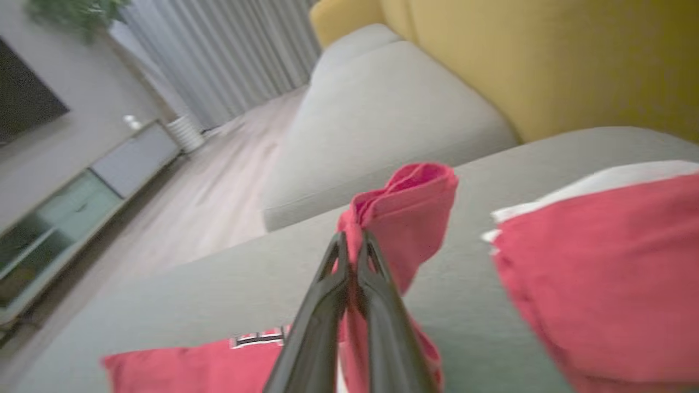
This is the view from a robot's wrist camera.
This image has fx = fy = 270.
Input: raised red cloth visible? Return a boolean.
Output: True
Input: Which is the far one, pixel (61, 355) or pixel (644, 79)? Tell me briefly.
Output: Comparing pixel (61, 355) with pixel (644, 79), the object at greater depth is pixel (61, 355).
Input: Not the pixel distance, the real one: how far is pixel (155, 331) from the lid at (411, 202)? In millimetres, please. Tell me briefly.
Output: I don't see the lid anywhere in the frame.
